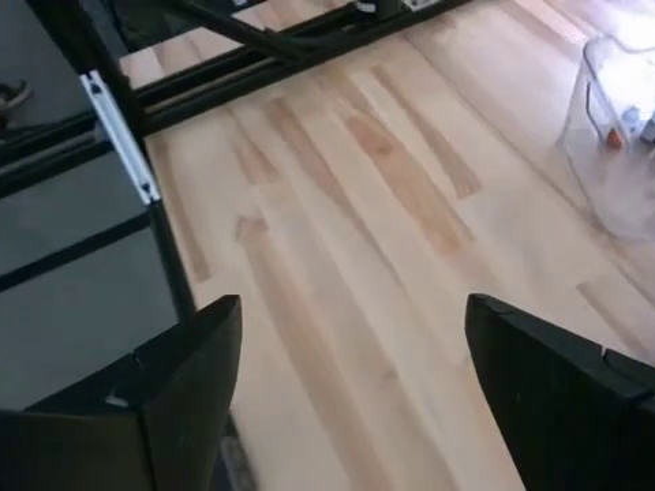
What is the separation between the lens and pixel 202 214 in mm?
490

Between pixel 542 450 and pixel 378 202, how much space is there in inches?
15.54

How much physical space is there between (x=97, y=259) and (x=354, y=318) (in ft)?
4.565

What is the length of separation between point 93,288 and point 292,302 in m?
1.292

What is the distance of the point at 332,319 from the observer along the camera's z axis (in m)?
0.408

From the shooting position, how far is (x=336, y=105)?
1.810 feet

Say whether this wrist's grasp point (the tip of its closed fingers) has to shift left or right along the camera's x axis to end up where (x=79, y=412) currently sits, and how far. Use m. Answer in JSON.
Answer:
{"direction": "left", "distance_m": 0.040}

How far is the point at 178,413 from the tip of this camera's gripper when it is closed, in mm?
55

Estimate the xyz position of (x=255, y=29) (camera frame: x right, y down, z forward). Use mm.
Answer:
(-86, -260, 529)

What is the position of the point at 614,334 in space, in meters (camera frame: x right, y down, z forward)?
(0.239, 0.074, 0.370)

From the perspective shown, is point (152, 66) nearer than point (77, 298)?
Yes

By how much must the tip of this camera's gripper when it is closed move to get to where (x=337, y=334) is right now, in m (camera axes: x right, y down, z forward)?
(0.000, 0.063, 0.291)

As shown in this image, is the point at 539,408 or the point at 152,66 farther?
the point at 152,66

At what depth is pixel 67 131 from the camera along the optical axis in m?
0.565

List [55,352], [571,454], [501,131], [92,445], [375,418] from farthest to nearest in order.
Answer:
1. [55,352]
2. [501,131]
3. [375,418]
4. [571,454]
5. [92,445]

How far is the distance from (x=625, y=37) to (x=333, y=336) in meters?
0.521

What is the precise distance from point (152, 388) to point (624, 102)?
0.591 m

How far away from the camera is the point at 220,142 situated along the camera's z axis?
54.5 cm

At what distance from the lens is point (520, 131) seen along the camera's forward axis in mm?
493

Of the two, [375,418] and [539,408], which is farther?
[375,418]

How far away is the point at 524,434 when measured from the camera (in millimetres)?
87

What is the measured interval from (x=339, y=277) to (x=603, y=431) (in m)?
0.364

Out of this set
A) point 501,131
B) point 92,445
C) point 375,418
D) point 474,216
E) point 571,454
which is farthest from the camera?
point 501,131

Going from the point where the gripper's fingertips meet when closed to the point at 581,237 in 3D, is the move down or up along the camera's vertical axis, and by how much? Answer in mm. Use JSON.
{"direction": "up", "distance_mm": 25}

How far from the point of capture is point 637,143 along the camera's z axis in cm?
46.5

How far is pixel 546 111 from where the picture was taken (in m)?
0.504

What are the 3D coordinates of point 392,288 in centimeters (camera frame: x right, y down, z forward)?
(6.0, 4.0, 41.7)
